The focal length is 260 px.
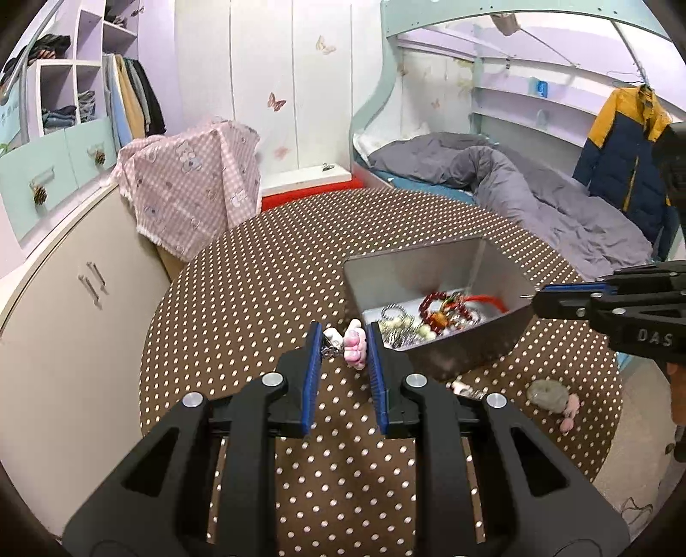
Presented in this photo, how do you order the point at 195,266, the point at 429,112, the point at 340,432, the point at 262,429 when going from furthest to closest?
the point at 429,112, the point at 195,266, the point at 340,432, the point at 262,429

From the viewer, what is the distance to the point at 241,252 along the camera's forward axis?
1.116 ft

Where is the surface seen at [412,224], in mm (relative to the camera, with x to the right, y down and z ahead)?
(100, -60, 378)

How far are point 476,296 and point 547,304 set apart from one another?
10.7 centimetres

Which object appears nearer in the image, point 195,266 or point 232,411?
point 232,411

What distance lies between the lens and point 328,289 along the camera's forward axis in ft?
0.912

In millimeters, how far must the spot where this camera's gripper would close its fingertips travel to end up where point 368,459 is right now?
95

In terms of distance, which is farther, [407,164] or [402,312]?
[407,164]

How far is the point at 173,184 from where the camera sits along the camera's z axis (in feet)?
2.781

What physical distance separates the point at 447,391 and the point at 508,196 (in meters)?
0.957

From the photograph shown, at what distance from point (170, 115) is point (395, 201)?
4.898 feet

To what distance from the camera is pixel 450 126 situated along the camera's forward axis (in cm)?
182.3

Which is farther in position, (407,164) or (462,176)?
(407,164)

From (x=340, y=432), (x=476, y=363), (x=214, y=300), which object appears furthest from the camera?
(x=214, y=300)

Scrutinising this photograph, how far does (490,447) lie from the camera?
49mm

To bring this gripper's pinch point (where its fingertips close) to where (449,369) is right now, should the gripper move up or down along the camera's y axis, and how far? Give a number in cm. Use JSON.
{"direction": "down", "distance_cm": 4.2}

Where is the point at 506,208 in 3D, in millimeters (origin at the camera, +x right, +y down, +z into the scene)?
(558, -194, 777)

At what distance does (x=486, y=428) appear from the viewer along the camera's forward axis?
0.179 ft

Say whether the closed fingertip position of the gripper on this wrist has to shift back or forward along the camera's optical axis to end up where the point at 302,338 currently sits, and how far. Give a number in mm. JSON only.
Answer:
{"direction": "forward", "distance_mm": 96}

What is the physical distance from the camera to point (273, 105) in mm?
1402

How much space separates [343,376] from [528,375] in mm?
162

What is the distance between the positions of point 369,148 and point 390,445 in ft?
5.457

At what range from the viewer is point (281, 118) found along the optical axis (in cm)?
146.9

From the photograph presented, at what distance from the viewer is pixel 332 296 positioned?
270 millimetres

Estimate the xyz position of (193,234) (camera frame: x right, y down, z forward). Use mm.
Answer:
(-629, -129, 971)

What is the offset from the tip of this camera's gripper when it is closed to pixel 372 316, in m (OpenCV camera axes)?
(0.026, 0.013, 0.110)

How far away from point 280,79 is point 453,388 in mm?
1754
